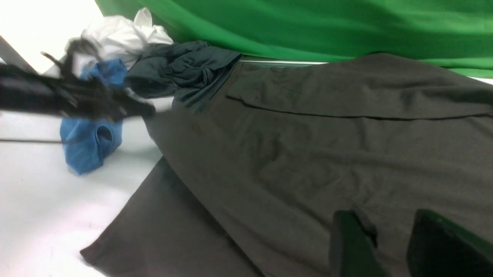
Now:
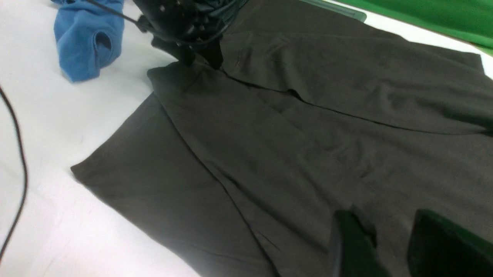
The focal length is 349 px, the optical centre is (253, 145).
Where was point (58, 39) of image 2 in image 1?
[64, 140]
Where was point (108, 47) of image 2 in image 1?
[109, 139]
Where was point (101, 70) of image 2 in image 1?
[104, 159]
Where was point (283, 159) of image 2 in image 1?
[284, 202]
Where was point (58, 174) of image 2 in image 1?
[67, 260]
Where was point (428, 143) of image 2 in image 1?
[420, 159]
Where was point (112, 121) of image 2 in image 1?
[118, 202]
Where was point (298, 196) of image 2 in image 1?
[305, 233]
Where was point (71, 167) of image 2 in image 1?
[81, 251]
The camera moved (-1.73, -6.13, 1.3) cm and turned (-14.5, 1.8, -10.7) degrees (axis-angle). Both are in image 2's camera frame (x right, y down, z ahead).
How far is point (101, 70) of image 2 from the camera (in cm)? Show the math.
Same point in image 1: (104, 159)
Lens distortion: small
Corrected for the turn = (104, 159) rotated by (14.5, -1.8, 10.7) degrees = (94, 39)
Disparity in y = 39 - 70 = -31 px
Pixels from centre = 39 - 145 = -106 px
Depth = (focal length * move down - pixels from centre * move ahead) / disparity = (349 * (-6.13) - (-106) * 1.3) / (-31) = (-2139.37 - (-137.8)) / (-31) = -2001.57 / (-31) = 64.6 cm
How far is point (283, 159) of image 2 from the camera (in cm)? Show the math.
Same point in image 1: (284, 202)
Lens distortion: small
Corrected for the turn = (284, 202) rotated by (14.5, -1.8, 10.7) degrees = (270, 117)
Disparity in y = 117 - 159 = -42 px
Pixels from centre = 117 - 145 = -28 px
Depth = (focal length * move down - pixels from centre * move ahead) / disparity = (349 * (-6.13) - (-28) * 1.3) / (-42) = (-2139.37 - (-36.4)) / (-42) = -2102.97 / (-42) = 50.1 cm
